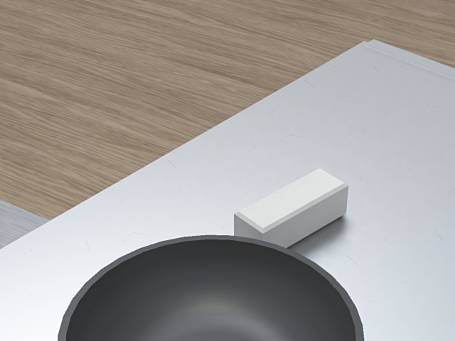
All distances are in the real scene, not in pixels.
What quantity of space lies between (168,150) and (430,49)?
1003 mm

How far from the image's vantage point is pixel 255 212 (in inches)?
15.82

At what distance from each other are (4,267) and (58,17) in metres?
2.837

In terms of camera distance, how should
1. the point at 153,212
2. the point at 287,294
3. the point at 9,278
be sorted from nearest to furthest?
the point at 287,294, the point at 9,278, the point at 153,212

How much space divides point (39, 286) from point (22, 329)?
26mm

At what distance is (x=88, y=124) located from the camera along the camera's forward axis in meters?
2.558

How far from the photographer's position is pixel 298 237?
412 millimetres

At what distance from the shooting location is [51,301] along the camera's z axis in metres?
0.383

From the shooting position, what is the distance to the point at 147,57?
288.8 centimetres

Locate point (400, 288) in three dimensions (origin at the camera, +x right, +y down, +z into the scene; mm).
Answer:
(74, 50, 389)

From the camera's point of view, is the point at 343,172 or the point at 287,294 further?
the point at 343,172

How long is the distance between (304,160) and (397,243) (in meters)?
0.078

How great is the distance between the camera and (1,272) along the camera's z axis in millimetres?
398

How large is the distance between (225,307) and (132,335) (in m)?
0.040

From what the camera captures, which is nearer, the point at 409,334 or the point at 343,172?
the point at 409,334

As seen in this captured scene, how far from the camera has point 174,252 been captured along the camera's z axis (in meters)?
0.373

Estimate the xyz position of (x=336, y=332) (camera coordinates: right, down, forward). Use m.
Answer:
(0.041, 0.061, 0.342)

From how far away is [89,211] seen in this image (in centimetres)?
43.4

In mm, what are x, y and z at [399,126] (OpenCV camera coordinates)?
(94, -24, 497)

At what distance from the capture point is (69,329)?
1.092 feet

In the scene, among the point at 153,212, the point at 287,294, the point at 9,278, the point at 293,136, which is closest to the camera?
the point at 287,294

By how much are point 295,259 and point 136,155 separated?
208.1 cm

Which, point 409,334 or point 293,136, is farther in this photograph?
point 293,136
